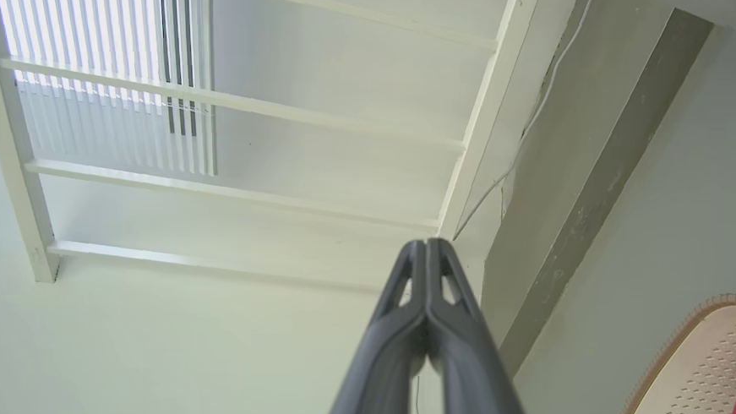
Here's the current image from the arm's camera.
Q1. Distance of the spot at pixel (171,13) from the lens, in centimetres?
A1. About 76.9 cm

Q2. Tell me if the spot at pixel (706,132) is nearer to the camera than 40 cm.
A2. No

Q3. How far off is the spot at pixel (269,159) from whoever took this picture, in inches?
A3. About 41.5 in

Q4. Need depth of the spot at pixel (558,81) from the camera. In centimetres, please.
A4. About 82.8 cm

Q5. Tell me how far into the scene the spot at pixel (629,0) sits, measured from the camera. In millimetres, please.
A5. About 632 mm

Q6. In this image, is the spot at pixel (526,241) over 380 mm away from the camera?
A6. Yes

